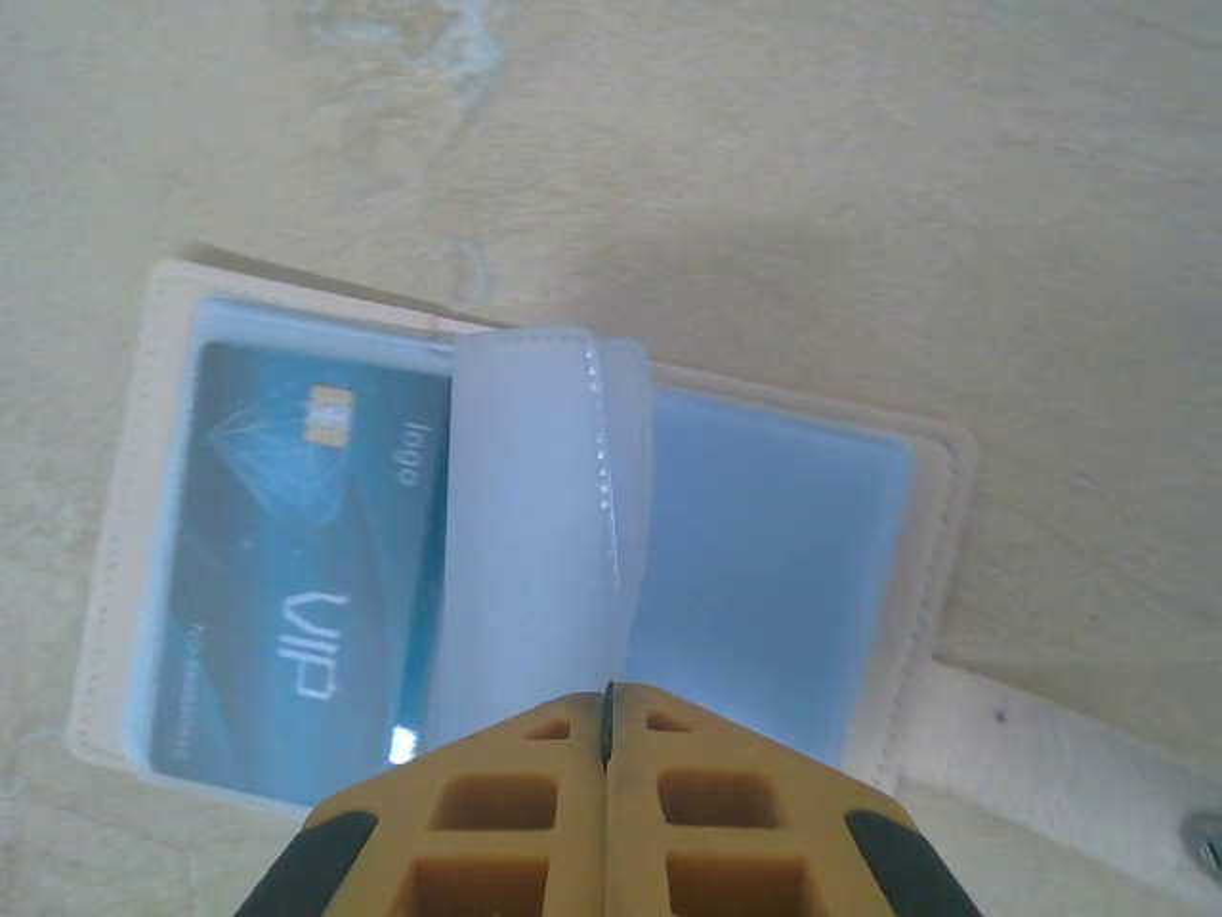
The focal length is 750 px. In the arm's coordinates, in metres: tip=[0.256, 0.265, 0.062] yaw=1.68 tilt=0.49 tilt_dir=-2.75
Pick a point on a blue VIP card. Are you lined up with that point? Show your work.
Blue VIP card: at (289, 554)
Spot straight below the gripper: (649, 640)
Gap right in the picture ≈ -0.072 m
Gap up in the picture ≈ 0.014 m
Picture right, in the arm's axes = (cos(yaw), sin(yaw)) = (cos(1.68), sin(1.68)) = (-0.109, 0.994)
Picture up, in the arm's axes = (-sin(yaw), cos(yaw)) = (-0.994, -0.109)
Move = gap right × picture right + gap up × picture up = -0.072 × (-0.109, 0.994) + 0.014 × (-0.994, -0.109) = (-0.006, -0.073) m
Goal = tip + move = (0.256, 0.265) + (-0.006, -0.073) = (0.250, 0.192) m
Distance to move = √((-0.006)² + (-0.073)²) = 0.073 m
Lined up (within 0.02 m)? 0.073 ≥ 0.02, so no
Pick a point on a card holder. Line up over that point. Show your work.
Card holder: at (783, 554)
Spot straight below the gripper: (649, 640)
Gap right in the picture ≈ 0.024 m
Gap up in the picture ≈ 0.016 m
Picture right, in the arm's axes = (cos(yaw), sin(yaw)) = (cos(1.68), sin(1.68)) = (-0.109, 0.994)
Picture up, in the arm's axes = (-sin(yaw), cos(yaw)) = (-0.994, -0.109)
Move = gap right × picture right + gap up × picture up = 0.024 × (-0.109, 0.994) + 0.016 × (-0.994, -0.109) = (-0.019, 0.022) m
Goal = tip + move = (0.256, 0.265) + (-0.019, 0.022) = (0.237, 0.287) m
Distance to move = √((-0.019)² + 0.022²) = 0.029 m
Lined up before moving (within 0.02 m)? 0.029 ≥ 0.02, so no
